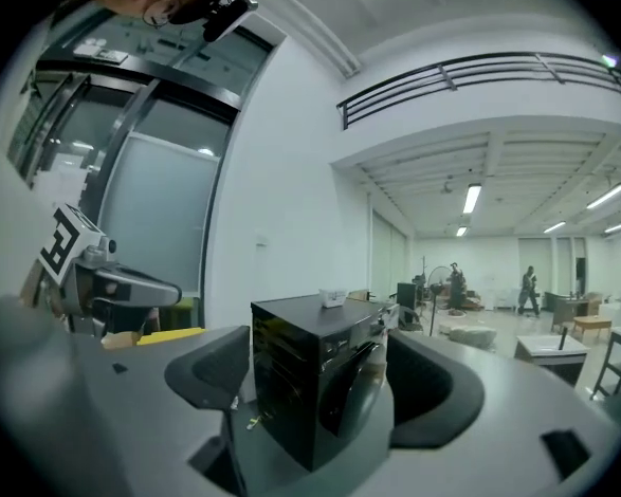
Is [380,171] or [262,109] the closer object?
[262,109]

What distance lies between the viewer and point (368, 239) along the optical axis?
2715 mm

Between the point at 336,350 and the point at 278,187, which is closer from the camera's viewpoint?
the point at 336,350

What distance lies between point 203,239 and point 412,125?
226.9 cm

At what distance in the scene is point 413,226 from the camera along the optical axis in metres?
5.04

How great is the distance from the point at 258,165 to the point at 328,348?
1430 millimetres

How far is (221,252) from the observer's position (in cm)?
108.0

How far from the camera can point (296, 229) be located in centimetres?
157.9

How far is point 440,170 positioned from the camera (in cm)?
196.0

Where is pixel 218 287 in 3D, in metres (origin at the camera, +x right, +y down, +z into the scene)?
(-0.663, 0.273, 1.051)

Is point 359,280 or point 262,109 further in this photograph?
point 359,280

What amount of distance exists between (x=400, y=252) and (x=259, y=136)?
200.76 inches

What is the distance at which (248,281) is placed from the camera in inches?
47.97

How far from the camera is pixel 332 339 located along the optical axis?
48.5 cm

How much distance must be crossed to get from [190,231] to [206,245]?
0.612 feet

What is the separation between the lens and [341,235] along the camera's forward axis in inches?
83.45

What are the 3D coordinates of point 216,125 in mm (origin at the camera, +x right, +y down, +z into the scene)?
(-944, -1217, 1241)

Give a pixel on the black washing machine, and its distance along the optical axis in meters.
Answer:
(303,381), 0.487 meters
